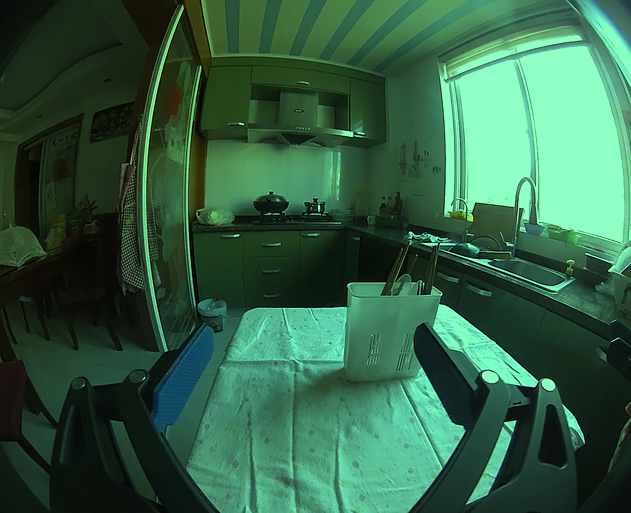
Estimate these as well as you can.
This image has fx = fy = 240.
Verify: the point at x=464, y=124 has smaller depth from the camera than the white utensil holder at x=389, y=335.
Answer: no
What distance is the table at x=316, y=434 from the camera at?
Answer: About 26 cm from the camera.
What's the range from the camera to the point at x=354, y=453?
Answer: Somewhere near 23 cm.
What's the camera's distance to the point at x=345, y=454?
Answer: It's about 22 cm away.
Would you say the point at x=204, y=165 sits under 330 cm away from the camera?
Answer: yes
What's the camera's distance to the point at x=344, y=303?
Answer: 225 cm from the camera.
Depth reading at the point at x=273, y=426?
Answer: Somewhere near 27 cm.
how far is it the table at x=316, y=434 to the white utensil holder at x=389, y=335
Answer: Around 18 cm.
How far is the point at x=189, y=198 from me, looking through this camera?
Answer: I'd say 171 cm.
